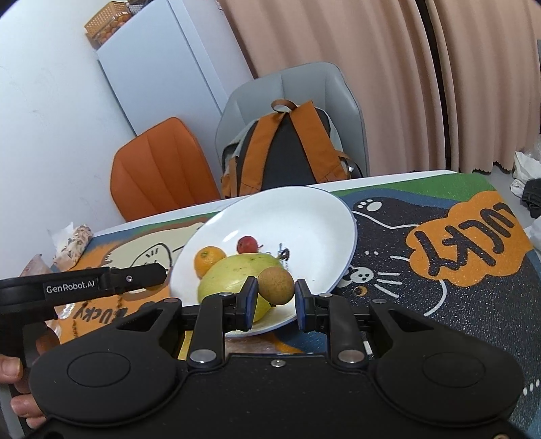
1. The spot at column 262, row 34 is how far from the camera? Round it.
Around 107 cm.
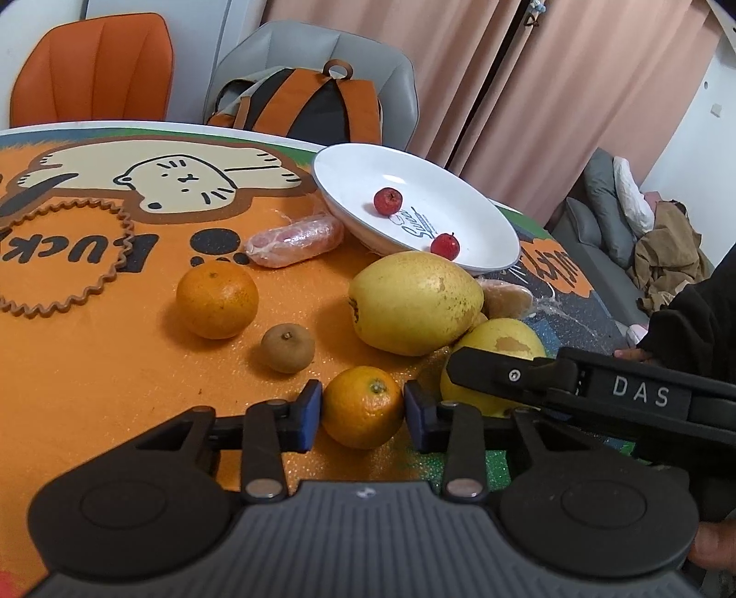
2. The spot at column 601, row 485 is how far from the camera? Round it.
Around 5 cm.
